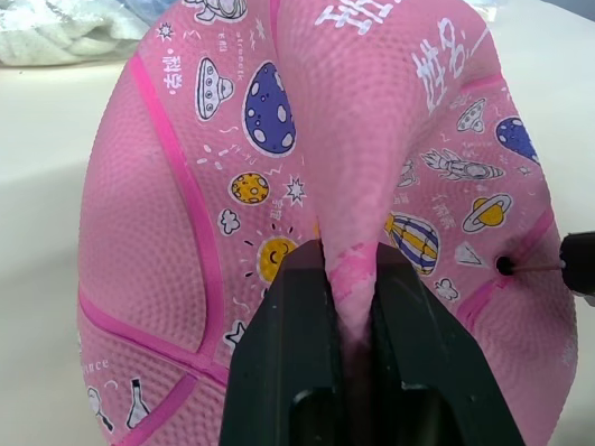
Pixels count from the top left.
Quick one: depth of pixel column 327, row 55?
I'd say 8.4 centimetres.
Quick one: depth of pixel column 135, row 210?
I'd say 12.1 centimetres.
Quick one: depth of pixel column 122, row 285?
I'd say 11.7 centimetres.
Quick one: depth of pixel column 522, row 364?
I'd say 12.5 centimetres.
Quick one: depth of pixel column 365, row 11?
I'd say 8.8 centimetres.
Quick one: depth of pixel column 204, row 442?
I'd say 9.6 centimetres.
